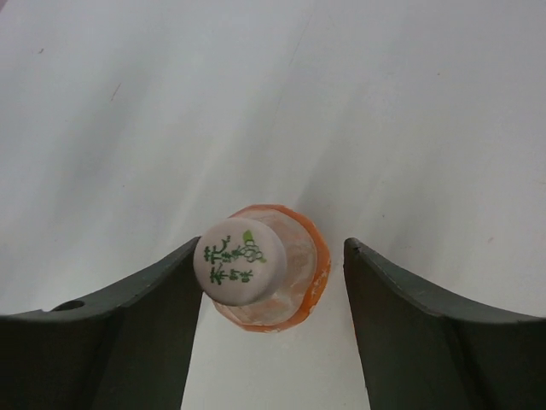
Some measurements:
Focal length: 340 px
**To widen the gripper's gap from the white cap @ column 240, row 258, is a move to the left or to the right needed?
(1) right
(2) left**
(1)

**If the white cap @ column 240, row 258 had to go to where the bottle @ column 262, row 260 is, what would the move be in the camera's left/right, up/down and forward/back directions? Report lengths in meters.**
Right 0.007 meters, down 0.001 meters, back 0.001 meters.

